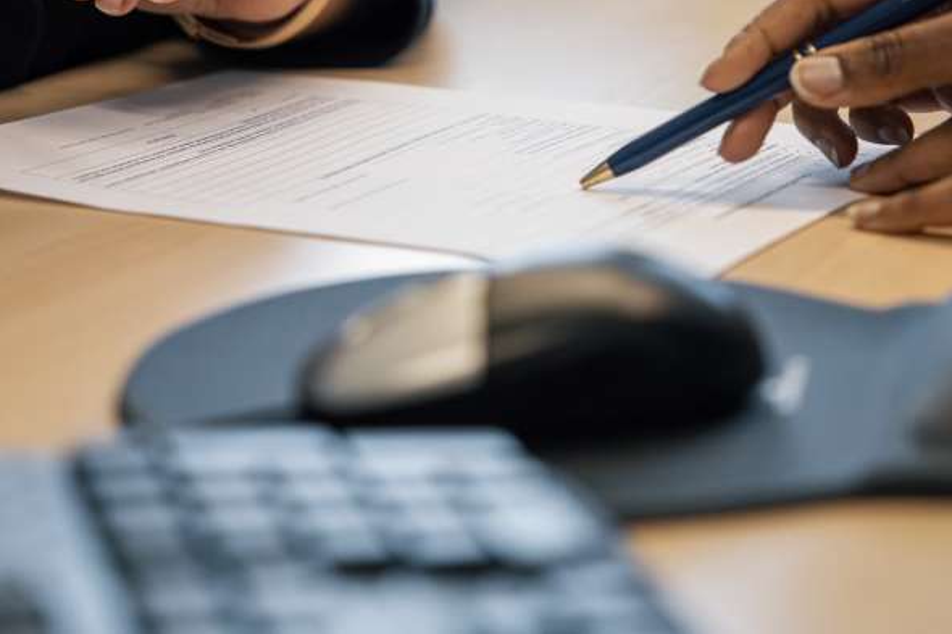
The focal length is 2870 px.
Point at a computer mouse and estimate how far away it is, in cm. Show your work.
Location: (544, 350)
Endpoints: (302, 367), (759, 337)
Apparent span = √((759 - 302)² + (367 - 337)²) = 458 px
Actual span ≈ 10.4 cm
Distance = focal length · actual span / apparent span = 2870 · 10.4 / 458 = 65.2 cm
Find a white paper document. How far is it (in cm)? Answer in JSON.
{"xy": [397, 165], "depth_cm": 87.9}
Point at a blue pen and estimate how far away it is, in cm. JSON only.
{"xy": [780, 75], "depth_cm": 85.7}
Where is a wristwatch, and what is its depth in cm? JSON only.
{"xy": [304, 10], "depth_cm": 102.2}
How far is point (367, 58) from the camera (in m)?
1.038
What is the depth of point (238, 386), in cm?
68.8
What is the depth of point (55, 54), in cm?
110.3
